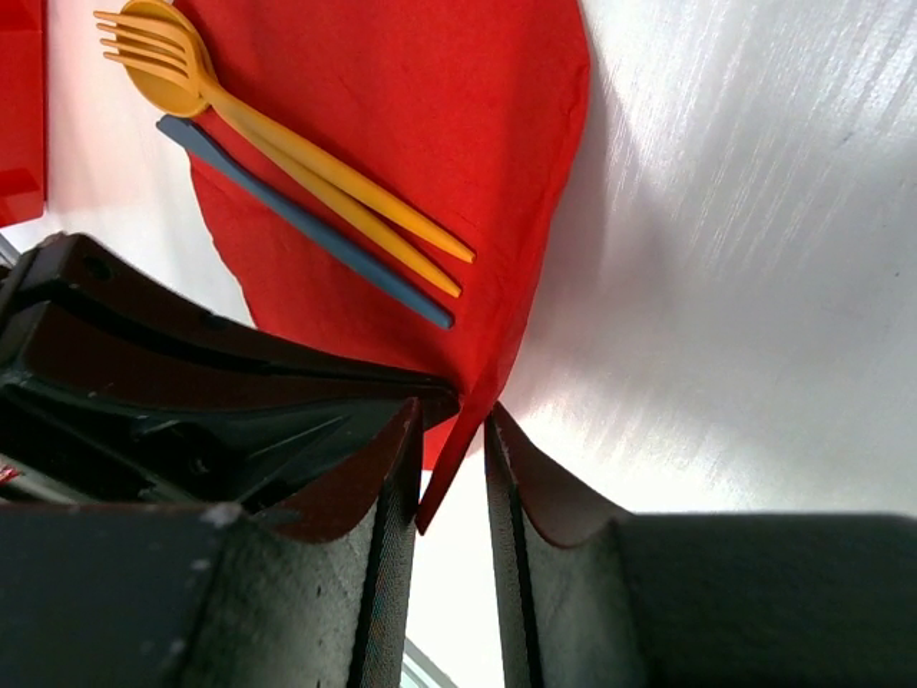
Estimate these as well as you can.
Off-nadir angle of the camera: 48°
